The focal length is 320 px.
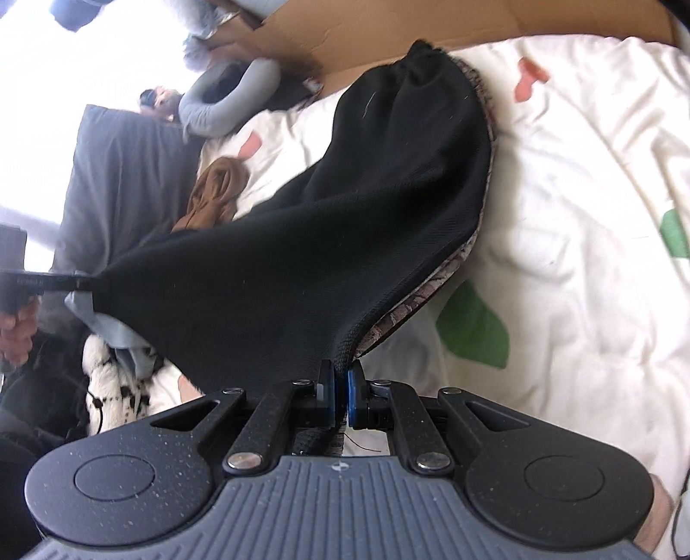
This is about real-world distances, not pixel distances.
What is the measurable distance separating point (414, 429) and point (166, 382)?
2.333 feet

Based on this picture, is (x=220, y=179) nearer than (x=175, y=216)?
Yes

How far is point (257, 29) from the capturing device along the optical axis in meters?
0.533

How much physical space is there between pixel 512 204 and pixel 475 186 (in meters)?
0.039

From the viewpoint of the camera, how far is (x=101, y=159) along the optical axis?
2.031 ft

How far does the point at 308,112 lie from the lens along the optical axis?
0.571 m

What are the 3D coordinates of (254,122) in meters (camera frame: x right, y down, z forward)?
(-0.199, -0.375, 0.611)

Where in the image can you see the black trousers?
[345,241]

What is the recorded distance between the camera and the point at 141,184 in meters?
0.692

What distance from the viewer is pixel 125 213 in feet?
2.285

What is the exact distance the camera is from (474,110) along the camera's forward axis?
25.2 cm

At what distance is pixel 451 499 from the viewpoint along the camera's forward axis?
0.047 meters

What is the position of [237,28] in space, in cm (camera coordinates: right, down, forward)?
(-25.7, -63.3, 53.5)

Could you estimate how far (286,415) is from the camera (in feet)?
0.258

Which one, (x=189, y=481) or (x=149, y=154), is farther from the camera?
(x=149, y=154)

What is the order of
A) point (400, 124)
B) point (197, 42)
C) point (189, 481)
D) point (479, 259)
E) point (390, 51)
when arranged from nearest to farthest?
point (189, 481), point (479, 259), point (400, 124), point (390, 51), point (197, 42)

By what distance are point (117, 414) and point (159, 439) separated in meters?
0.756

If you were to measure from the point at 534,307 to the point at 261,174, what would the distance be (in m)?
0.553
